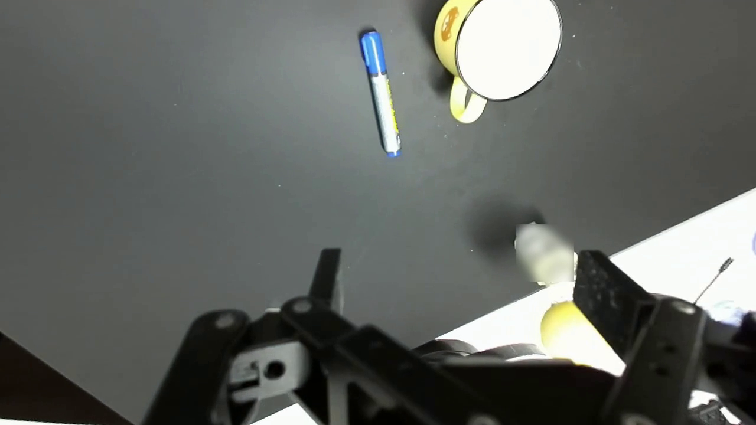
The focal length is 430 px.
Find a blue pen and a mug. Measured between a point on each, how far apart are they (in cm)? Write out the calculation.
Blue pen: at (371, 39), depth: about 41.6 cm
Mug: at (497, 36), depth: about 36.4 cm
Gap in the image plane: about 10.9 cm
Depth gap = 41.6 - 36.4 = 5.2 cm
Distance = sqrt(gap in the image plane^2 + depth gap^2) = sqrt(10.9^2 + 5.2^2) = 12.1 cm
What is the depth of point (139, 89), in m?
0.41
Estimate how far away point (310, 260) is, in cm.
54.5
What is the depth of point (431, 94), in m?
0.47
